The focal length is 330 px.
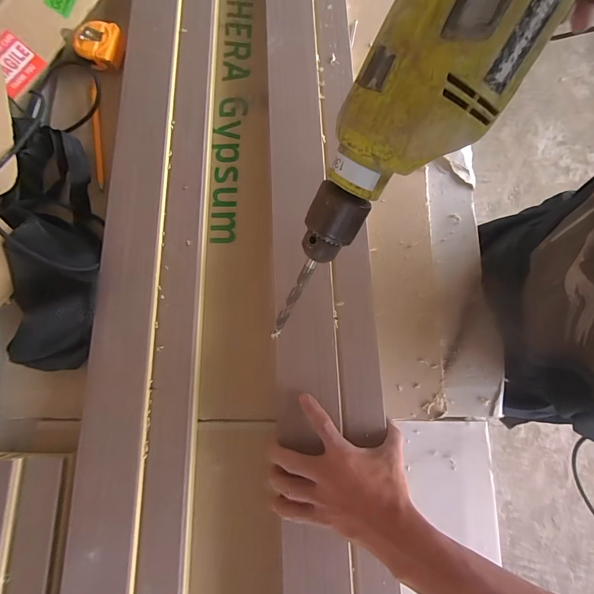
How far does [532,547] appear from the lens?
1.138 meters

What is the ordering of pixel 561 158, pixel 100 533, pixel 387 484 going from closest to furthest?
pixel 387 484 < pixel 100 533 < pixel 561 158

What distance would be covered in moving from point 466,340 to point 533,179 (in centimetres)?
135.5

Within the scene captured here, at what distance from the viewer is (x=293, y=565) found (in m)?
0.408

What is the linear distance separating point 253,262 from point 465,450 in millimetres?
351

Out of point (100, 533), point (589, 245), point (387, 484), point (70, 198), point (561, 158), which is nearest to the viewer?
point (589, 245)

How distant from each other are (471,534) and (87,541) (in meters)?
0.405

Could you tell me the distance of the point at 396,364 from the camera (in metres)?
0.399

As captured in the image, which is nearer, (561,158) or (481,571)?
(481,571)

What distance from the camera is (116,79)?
508mm

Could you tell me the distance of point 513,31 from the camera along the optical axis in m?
0.159

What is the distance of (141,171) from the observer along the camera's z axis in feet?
1.503

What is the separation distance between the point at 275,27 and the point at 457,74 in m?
0.408

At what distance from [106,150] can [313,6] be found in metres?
0.371

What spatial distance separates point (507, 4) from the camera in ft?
0.489

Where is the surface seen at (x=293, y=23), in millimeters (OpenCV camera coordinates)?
(-3, -395, 460)

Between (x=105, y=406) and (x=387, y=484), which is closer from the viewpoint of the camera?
(x=387, y=484)

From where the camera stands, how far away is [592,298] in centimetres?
24.8

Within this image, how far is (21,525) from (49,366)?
0.177m

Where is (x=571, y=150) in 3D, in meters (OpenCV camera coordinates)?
(1.206, -0.644, 1.329)

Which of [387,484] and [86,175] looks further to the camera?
[86,175]

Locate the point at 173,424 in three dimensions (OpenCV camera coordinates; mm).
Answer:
(-140, 145, 394)

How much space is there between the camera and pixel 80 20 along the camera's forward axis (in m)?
0.500
